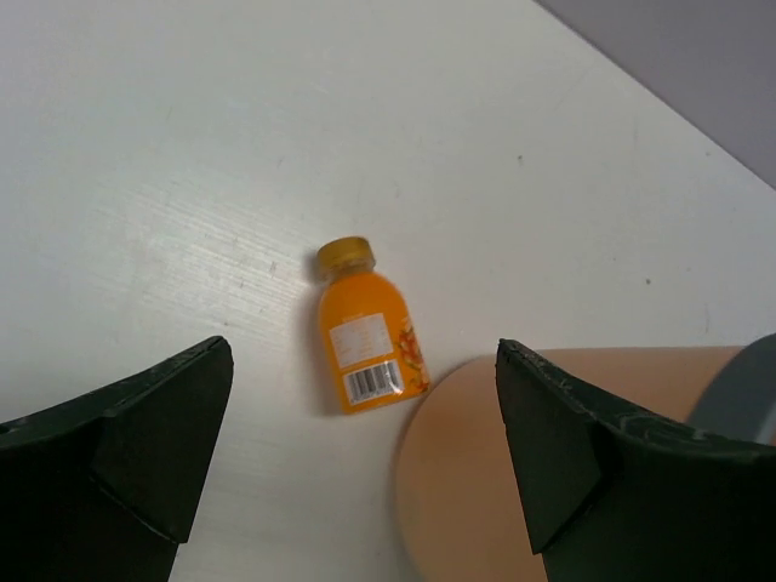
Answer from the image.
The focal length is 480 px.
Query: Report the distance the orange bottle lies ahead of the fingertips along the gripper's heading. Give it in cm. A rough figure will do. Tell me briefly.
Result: 8 cm or so.
